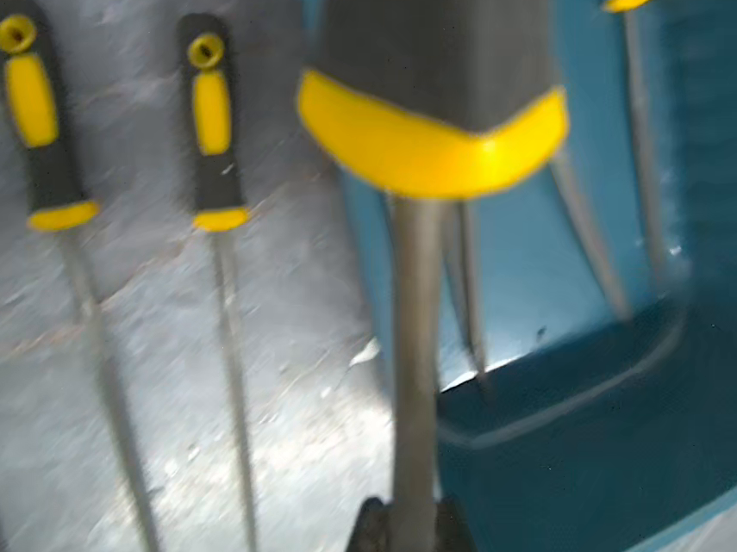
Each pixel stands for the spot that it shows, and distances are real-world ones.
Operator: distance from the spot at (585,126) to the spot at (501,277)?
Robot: ~7 cm
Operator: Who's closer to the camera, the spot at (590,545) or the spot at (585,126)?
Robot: The spot at (590,545)
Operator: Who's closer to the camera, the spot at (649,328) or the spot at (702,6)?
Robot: The spot at (702,6)
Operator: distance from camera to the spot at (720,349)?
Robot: ~23 cm
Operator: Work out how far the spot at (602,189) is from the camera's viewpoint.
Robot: ~23 cm
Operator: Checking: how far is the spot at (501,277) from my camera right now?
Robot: ~22 cm
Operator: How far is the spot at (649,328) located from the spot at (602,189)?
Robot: ~6 cm
